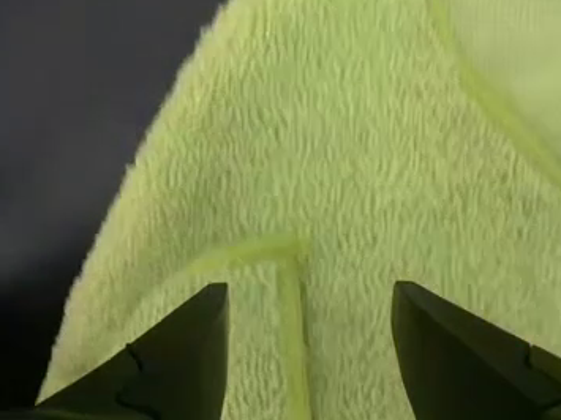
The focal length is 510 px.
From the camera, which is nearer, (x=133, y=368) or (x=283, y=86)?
(x=133, y=368)

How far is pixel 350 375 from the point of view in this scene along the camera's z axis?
0.15 m

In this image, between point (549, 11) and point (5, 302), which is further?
point (5, 302)

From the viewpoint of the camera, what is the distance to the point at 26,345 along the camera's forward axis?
0.18m

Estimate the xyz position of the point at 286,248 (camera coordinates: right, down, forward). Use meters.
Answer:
(0.002, 0.011, 0.150)

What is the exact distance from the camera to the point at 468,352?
0.244 ft

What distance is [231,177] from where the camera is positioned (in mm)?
148

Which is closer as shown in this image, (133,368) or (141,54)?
(133,368)

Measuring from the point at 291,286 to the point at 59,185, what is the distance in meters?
0.08

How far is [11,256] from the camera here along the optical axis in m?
0.17

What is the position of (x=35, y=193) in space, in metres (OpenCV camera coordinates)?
(-0.079, -0.005, 0.162)

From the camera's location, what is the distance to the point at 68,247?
0.17 metres

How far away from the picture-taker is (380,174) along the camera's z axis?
14.6 centimetres

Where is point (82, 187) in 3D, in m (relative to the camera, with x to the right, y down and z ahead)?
(-0.063, -0.007, 0.160)

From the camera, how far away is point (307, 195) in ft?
0.49

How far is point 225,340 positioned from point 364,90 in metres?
0.08

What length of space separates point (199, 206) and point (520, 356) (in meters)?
0.10

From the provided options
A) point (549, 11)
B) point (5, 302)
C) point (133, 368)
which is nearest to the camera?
point (133, 368)

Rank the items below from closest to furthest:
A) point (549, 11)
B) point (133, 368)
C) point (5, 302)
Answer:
point (133, 368) → point (549, 11) → point (5, 302)

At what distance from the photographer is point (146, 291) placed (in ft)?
0.50

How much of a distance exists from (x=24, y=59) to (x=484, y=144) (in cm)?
13.7

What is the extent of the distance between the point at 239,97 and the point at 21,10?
0.07m

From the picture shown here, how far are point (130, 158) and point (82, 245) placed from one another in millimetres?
34
